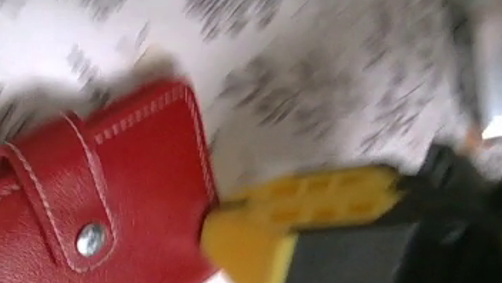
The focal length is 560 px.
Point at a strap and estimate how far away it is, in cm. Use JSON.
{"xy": [56, 165], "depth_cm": 14.4}
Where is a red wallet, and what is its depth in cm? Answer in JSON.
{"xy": [34, 272], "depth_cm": 15.2}
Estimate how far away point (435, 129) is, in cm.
34.7
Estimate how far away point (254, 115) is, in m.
0.216
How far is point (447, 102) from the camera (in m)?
0.345
